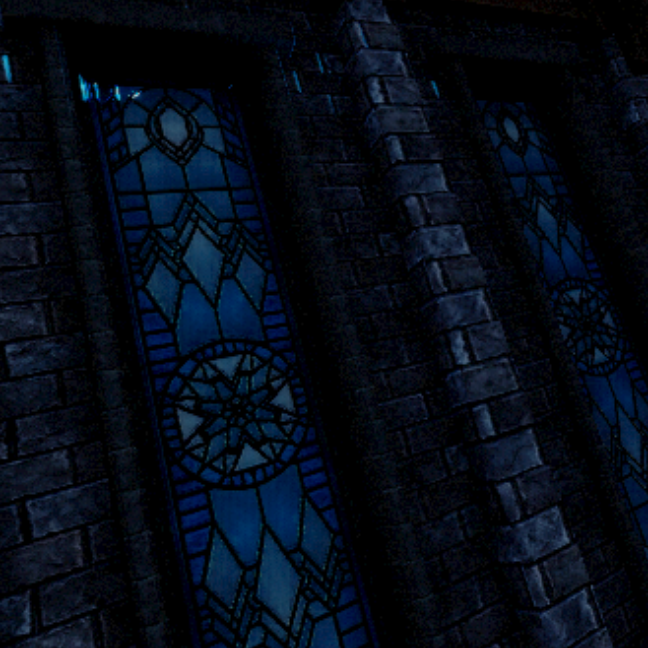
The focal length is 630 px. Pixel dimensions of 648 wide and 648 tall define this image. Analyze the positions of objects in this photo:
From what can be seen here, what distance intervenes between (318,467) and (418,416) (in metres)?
0.69

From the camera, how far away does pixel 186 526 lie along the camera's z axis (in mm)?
3648

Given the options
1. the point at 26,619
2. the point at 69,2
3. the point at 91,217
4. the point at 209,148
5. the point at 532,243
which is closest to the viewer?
the point at 26,619

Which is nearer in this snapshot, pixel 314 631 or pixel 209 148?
pixel 314 631

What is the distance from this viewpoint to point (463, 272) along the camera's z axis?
4.18 meters

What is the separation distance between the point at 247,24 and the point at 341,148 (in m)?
1.05

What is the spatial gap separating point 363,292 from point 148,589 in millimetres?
2023

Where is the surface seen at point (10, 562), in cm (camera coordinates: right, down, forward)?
(-134, 102, 315)

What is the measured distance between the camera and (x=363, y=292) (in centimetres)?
417

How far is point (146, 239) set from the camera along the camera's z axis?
4034 mm

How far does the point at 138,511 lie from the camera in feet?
10.7

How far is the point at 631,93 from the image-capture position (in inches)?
222

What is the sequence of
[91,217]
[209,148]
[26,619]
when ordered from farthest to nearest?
[209,148] > [91,217] > [26,619]

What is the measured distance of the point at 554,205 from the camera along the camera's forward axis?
543 centimetres

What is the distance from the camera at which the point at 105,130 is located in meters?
4.15

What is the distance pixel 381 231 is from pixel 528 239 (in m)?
1.59

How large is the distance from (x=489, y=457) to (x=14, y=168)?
124 inches

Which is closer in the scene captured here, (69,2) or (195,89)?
(69,2)

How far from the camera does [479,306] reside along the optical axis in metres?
4.14

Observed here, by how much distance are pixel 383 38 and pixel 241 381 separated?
2.72 metres

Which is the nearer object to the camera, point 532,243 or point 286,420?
point 286,420

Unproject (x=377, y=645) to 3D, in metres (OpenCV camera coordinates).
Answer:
(0.34, 1.81, 3.80)

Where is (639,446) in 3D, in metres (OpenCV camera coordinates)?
(2.59, 0.99, 4.93)
